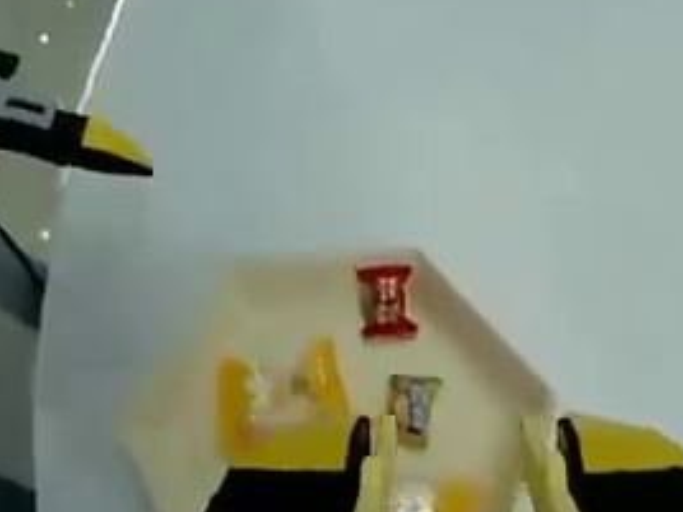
Judging by eye, the brown snack near column 414, row 406 is 273 millimeters from the camera.
In camera coordinates, the spot at column 482, row 396 has a depth of 277 millimeters.
The range from the camera to the spot at column 57, row 233 is 393 millimeters.
Between the spot at column 57, row 233 and the brown snack near column 414, row 406, the distance is 306 millimeters.
distance from the spot at column 42, row 42 to the spot at column 482, row 396 is roughly 2982 millimeters
From where the picture was taken, the spot at column 304, row 72 is about 482 millimeters away.
